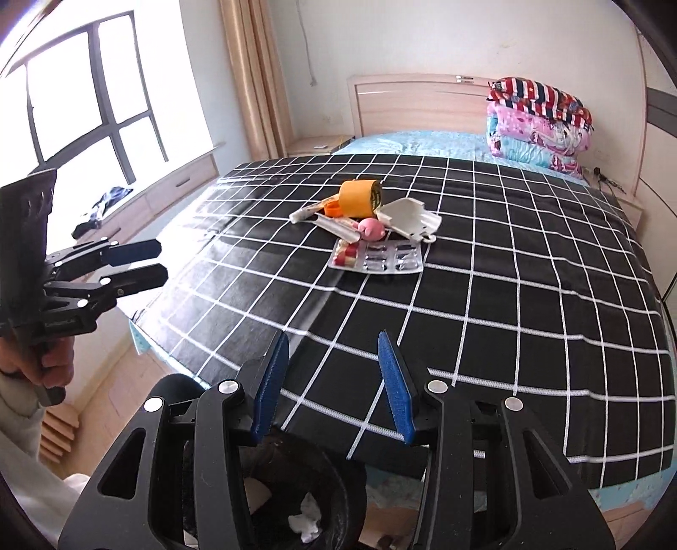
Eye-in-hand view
> Depth of the point at (279, 213) from the viewer?
37.1 centimeters, roughly.
> Depth of the point at (346, 489) from the viewer?
19.3 centimeters, roughly.
> Depth of the point at (416, 59) from the viewer?
127.3 centimeters, roughly.
